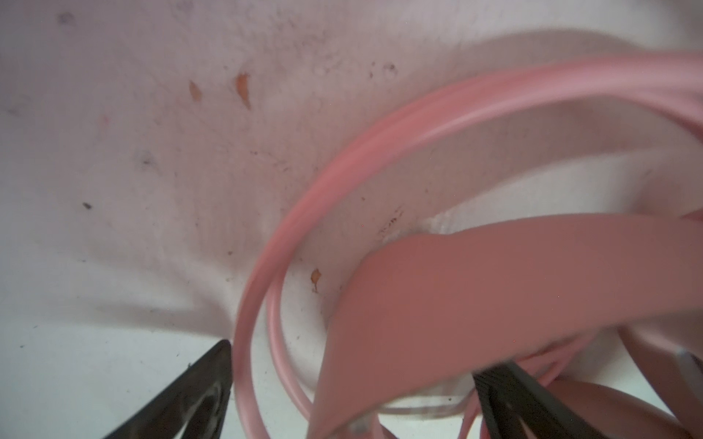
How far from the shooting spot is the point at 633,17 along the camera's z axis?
6.6 centimetres

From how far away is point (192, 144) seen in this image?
0.229 feet

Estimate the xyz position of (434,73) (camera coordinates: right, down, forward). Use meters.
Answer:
(0.022, -0.036, 0.067)

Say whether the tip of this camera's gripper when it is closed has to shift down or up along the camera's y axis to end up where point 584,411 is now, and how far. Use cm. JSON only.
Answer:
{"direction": "down", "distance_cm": 4.4}

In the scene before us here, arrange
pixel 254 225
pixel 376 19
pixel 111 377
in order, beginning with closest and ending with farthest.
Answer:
pixel 376 19, pixel 254 225, pixel 111 377

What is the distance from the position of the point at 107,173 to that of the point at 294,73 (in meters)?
0.06

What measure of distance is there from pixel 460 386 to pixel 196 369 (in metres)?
0.13

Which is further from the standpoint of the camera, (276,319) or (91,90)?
(276,319)

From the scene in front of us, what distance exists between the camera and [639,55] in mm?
69

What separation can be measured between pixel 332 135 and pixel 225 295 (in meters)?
0.07

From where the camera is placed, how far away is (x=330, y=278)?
0.10 m

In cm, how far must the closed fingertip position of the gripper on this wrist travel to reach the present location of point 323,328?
1.8

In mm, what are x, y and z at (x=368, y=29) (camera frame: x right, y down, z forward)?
(4, -44, 62)

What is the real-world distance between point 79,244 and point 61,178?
21 mm

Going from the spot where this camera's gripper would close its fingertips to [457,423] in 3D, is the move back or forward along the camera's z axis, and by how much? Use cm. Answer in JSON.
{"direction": "forward", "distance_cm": 5.9}

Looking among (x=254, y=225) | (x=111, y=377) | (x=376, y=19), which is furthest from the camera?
(x=111, y=377)

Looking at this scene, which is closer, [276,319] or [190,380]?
[190,380]

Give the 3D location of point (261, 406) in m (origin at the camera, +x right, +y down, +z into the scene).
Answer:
(-0.046, 0.092, 0.126)

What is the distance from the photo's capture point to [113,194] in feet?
0.24

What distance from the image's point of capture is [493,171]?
0.269ft

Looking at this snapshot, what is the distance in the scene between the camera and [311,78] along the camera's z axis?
0.07m

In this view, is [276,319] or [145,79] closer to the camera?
[145,79]

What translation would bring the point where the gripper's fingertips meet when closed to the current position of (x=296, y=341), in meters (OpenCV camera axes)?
(-0.024, 0.001, 0.014)

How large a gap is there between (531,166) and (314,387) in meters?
0.13

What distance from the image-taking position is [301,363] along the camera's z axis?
0.376 feet

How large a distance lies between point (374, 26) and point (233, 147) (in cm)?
4.9

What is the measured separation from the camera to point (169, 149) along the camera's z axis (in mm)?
70
